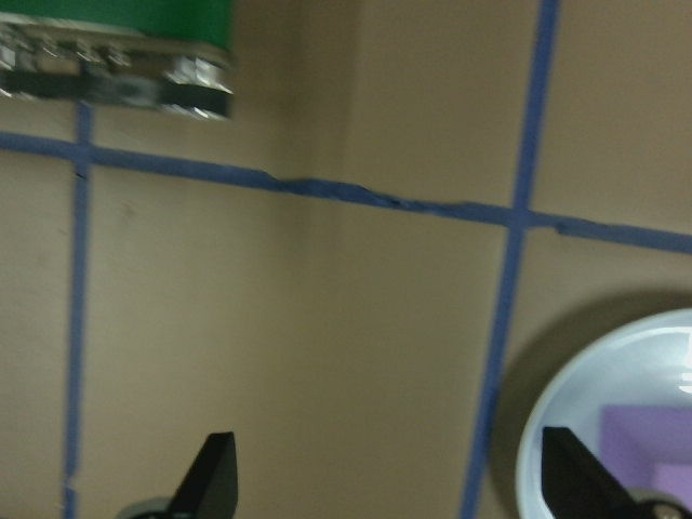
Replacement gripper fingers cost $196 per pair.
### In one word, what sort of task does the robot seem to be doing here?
Sorting

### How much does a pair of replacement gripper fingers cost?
$196

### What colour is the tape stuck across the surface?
Blue

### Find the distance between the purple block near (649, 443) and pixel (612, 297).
3.6 inches

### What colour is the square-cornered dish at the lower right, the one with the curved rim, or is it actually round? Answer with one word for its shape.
Round

